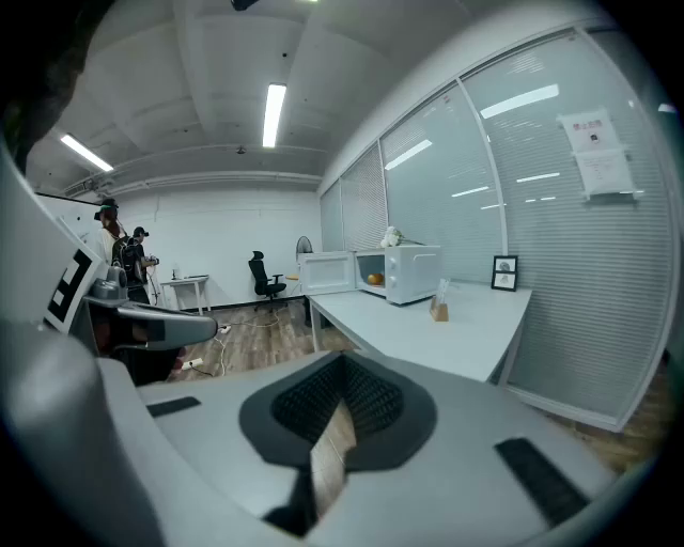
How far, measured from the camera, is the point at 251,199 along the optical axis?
3104 mm

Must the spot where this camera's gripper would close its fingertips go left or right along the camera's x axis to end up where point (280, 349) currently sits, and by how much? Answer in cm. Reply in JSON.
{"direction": "left", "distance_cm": 66.0}

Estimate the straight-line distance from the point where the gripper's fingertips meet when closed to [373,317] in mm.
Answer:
484

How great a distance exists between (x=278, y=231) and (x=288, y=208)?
22.09 inches

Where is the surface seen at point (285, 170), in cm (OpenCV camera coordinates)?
(-121.8, -219.2, 306.5)

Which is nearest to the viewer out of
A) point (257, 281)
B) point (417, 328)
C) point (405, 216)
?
point (417, 328)

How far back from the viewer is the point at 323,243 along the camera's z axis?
3.573 m

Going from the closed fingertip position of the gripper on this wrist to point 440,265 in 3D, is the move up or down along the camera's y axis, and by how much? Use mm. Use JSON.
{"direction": "up", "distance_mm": 83}

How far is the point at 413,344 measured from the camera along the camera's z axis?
0.356 m

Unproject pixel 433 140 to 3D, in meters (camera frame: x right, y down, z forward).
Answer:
(0.763, -1.097, 1.023)

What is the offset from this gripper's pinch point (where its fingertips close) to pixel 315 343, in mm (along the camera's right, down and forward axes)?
(-176, 451, 957)

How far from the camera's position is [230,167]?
262.0 centimetres

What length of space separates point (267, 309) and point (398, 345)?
10.331 ft

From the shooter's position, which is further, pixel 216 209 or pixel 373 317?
pixel 216 209

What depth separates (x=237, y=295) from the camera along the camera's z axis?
310.3cm

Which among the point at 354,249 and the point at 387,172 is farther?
the point at 354,249

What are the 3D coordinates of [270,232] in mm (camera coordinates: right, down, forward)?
(-1555, -854, 3311)

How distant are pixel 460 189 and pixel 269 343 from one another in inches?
93.08

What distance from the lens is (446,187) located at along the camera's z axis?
103.4 centimetres

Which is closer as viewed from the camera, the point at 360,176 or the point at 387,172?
the point at 387,172

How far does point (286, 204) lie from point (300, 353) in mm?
3116

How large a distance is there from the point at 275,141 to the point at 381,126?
1.639 m

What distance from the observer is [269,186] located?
3.227 metres

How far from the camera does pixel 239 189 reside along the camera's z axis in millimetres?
2987

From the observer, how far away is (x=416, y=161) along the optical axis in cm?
123.2

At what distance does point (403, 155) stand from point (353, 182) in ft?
3.271

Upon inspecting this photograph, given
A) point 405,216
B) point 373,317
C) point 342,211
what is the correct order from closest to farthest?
point 373,317
point 405,216
point 342,211
